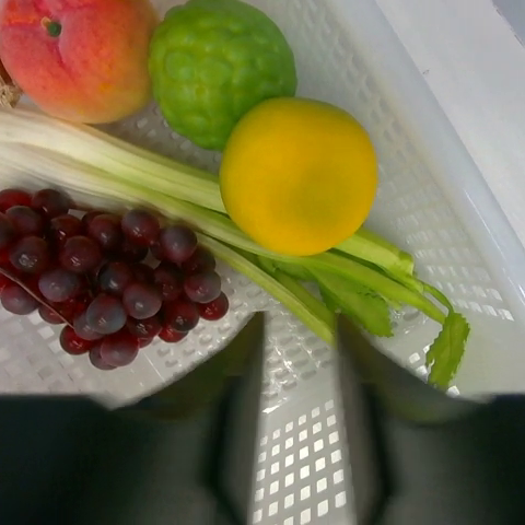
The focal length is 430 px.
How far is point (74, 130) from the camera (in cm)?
24.0
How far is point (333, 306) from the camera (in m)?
0.28
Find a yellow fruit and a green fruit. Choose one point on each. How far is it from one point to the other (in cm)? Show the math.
Yellow fruit: at (298, 172), depth ≈ 18.8 cm
Green fruit: at (220, 57), depth ≈ 19.6 cm
Difference across the image ≈ 6.6 cm
Depth difference = 19.6 - 18.8 = 0.8 cm
Distance = √(difference across the image² + depth difference²) = √(6.6² + 0.8²) = 6.6 cm
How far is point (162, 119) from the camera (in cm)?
26.2
